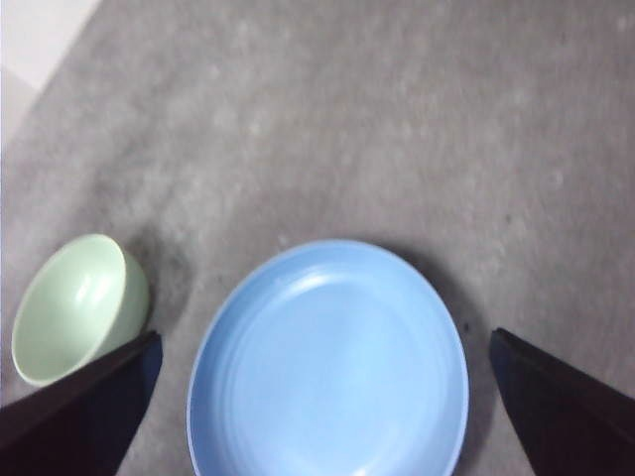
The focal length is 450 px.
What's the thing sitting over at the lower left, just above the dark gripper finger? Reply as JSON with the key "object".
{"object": "pale green bowl or cup"}
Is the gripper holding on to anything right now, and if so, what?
Nothing, as far as visible
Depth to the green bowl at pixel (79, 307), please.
About 18 inches
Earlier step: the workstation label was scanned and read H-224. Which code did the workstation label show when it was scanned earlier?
The workstation label read H-224.
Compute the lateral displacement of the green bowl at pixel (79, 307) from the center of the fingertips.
10 inches left
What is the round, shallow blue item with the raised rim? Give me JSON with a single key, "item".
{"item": "plate"}
